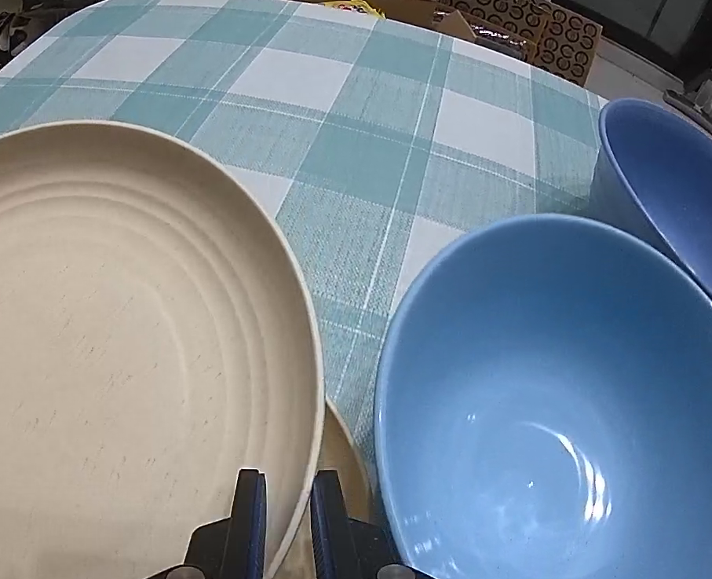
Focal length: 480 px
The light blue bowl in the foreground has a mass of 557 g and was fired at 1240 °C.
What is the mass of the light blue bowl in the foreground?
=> Its mass is 557 g.
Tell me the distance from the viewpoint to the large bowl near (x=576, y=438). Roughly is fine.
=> 203 millimetres
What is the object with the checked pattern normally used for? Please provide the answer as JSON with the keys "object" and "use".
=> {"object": "tablecloth", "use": "covering and protecting a table"}
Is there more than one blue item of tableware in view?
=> Yes, there is more than one.
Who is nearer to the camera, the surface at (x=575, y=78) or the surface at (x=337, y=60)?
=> the surface at (x=337, y=60)
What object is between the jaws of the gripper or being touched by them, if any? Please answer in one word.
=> Plate
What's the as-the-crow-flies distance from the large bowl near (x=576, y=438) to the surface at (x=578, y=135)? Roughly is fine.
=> 272 millimetres
